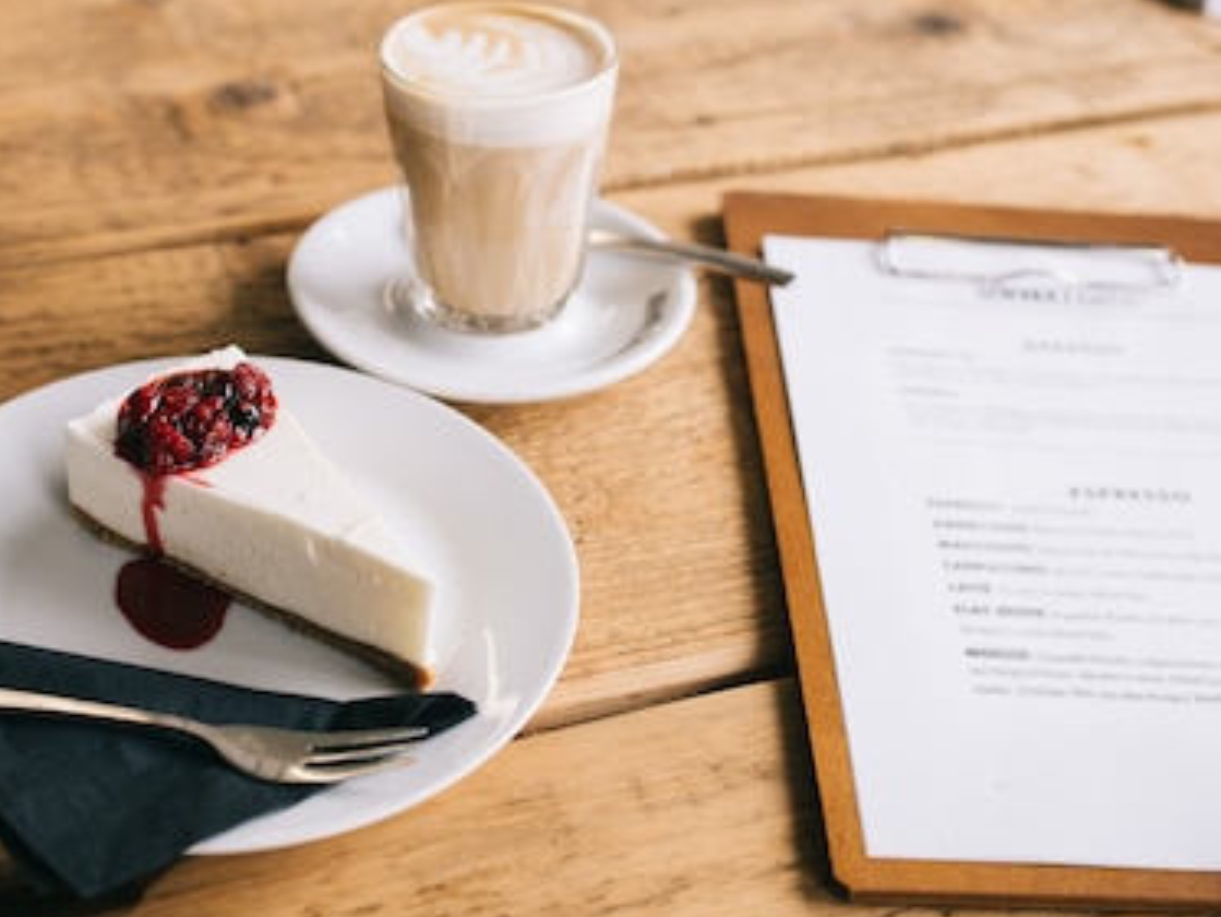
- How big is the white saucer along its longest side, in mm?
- 133 millimeters
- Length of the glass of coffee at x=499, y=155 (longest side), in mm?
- 109 millimeters
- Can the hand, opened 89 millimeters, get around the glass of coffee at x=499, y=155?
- yes
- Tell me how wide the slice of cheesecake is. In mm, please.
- 51 millimeters
